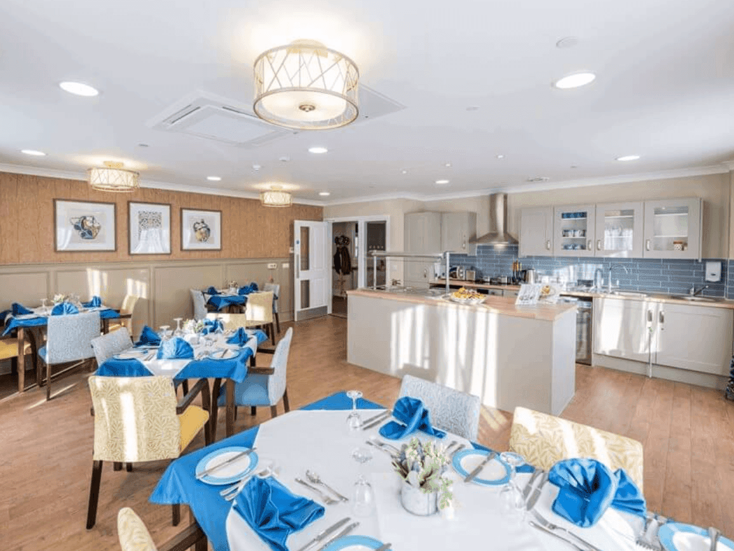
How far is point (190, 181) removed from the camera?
235 inches

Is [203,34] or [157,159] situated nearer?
[203,34]

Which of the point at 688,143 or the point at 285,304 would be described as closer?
the point at 688,143

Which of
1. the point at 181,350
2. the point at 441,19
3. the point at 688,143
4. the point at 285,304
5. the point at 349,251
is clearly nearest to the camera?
the point at 441,19

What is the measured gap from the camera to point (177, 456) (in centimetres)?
224

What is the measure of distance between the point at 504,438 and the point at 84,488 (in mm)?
3015

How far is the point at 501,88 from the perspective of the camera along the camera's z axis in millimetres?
2478

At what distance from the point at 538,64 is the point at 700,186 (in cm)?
429

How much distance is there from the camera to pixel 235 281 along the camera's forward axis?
7.19m

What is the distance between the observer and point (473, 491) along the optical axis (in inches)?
54.7

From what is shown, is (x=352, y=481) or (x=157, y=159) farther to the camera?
(x=157, y=159)

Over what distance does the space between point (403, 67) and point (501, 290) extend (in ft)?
15.5

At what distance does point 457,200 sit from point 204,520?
6720 millimetres

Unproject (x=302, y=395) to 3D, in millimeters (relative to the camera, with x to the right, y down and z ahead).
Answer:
(-664, 1227, 4068)

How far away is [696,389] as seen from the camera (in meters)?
4.59

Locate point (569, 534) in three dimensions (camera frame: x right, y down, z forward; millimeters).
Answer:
(589, 757, 1200)

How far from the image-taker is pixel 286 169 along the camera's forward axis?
4.98 meters

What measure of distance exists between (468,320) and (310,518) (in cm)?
307

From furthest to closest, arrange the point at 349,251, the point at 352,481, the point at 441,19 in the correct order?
the point at 349,251
the point at 441,19
the point at 352,481

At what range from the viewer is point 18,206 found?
476 cm

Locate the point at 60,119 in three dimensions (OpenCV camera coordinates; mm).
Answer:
(-2367, -1195, 2981)

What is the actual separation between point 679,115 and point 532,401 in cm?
252

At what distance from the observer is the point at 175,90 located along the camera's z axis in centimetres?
246
